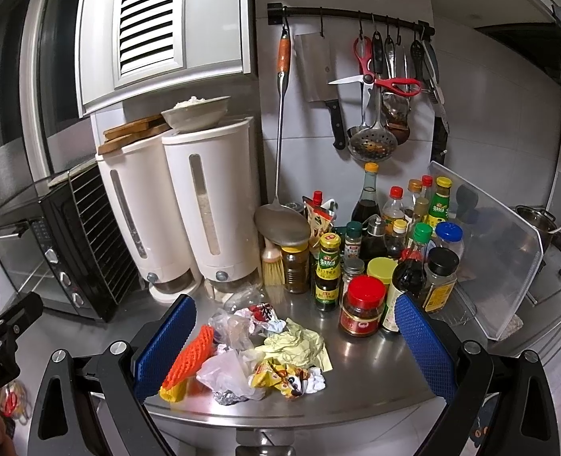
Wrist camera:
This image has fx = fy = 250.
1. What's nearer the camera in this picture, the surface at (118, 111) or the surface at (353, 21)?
surface at (353, 21)
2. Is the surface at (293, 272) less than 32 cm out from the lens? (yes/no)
No
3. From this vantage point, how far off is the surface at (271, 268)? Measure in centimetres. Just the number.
58.0
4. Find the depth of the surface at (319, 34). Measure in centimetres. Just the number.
40.3
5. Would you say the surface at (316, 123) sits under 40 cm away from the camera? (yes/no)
No
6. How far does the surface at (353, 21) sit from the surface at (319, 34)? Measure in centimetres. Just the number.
8.8
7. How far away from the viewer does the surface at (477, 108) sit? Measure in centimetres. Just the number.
57.1
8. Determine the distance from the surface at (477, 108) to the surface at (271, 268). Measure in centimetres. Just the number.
86.1
